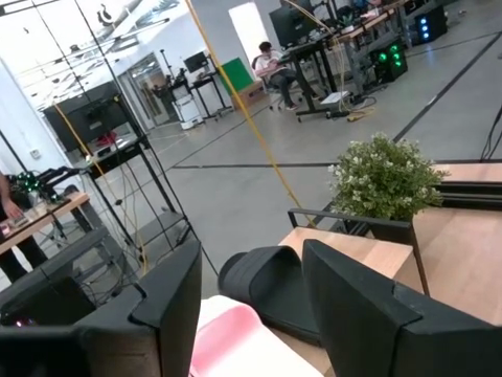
Where is the black slide at <260, 281> relative to my fingertips, in my own frame, in millimeters? right by 42 millimeters, then down by 194 millimeters, then forward by 263 millimeters
From the camera's perspective on the wrist, up or down to point at the pink slide at <240, 350>? down
